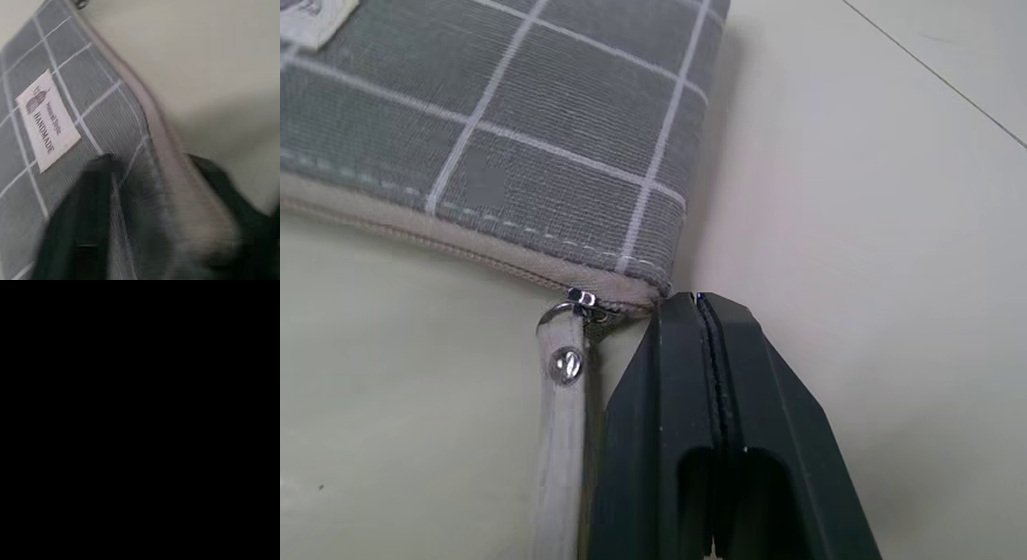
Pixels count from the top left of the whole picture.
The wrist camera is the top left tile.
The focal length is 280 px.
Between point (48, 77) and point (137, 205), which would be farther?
point (48, 77)

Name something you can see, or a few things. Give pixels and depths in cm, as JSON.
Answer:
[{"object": "small white label", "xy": [45, 120], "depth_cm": 13.7}]

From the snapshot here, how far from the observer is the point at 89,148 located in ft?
0.38

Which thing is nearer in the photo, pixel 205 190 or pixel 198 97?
pixel 205 190

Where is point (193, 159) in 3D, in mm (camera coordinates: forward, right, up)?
(83, 16, -6)

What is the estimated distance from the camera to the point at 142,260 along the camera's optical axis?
0.08 meters

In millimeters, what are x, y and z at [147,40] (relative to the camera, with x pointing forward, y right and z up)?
(139, 4, 50)

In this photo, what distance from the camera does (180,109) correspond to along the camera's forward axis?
11.5 cm

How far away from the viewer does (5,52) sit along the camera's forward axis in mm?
191

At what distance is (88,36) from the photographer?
0.14 m

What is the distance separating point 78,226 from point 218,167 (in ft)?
0.14

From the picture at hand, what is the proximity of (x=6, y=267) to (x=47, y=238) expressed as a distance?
0.08m

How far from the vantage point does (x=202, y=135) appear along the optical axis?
106 mm

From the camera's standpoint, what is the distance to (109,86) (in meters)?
0.12

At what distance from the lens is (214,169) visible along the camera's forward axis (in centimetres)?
7.8

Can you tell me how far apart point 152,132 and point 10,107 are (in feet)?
0.35

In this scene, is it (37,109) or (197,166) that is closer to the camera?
(197,166)

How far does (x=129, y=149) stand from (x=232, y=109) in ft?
0.14
